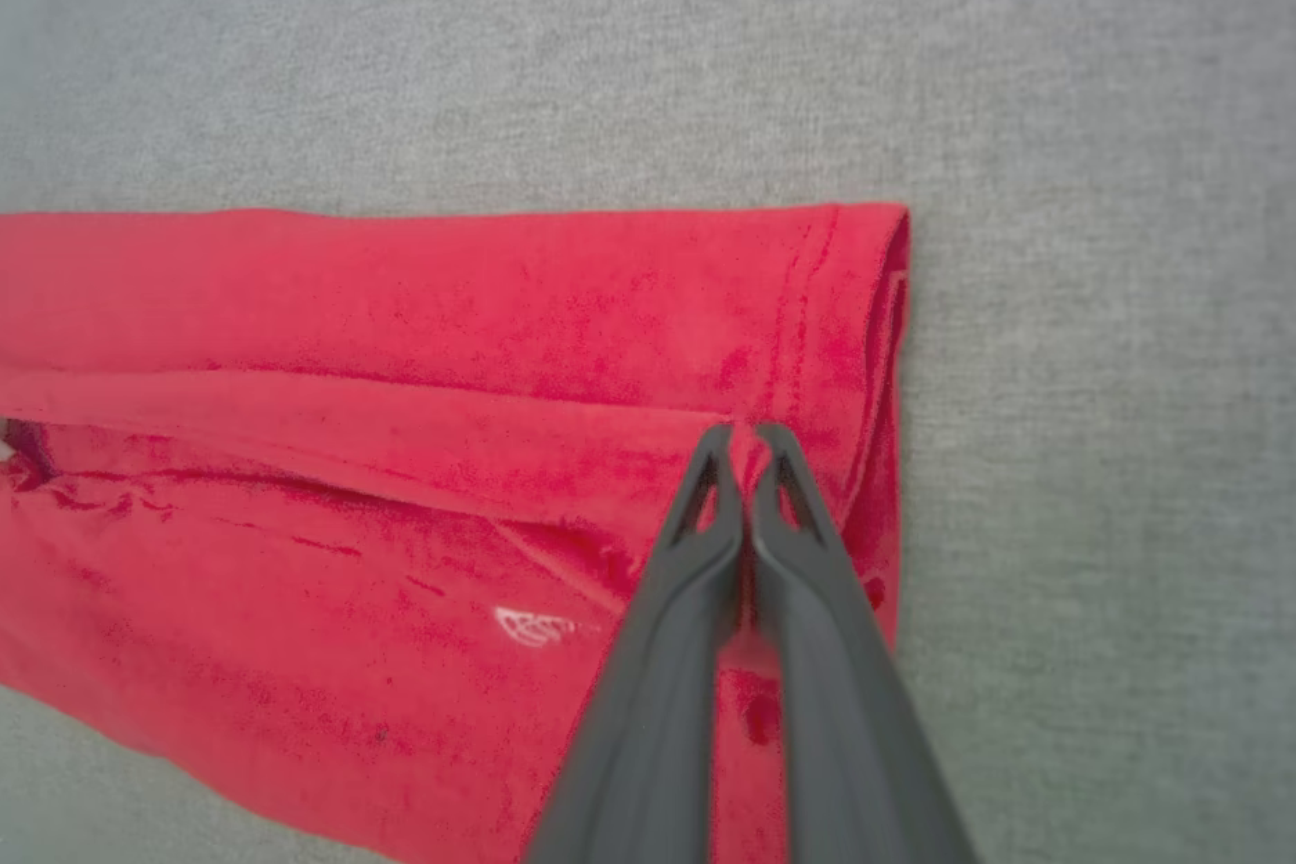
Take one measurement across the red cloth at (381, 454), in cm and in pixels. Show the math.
True size ≈ 15.3 cm
Endpoints: (380, 220), (384, 852)
Size in pixels = √((384 − 380)² + (852 − 220)²) = 632 px
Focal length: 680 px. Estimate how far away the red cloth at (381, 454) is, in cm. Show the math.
Distance = focal length × true size ÷ size in pixels = 680 × 15.3 ÷ 632 = 16.5 cm
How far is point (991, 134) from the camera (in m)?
0.14
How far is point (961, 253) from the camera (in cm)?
13.4
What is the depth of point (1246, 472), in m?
0.11
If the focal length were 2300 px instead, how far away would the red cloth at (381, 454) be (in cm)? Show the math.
Distance = focal length × true size ÷ size in pixels = 2300 × 15.3 ÷ 632 = 55.7 cm
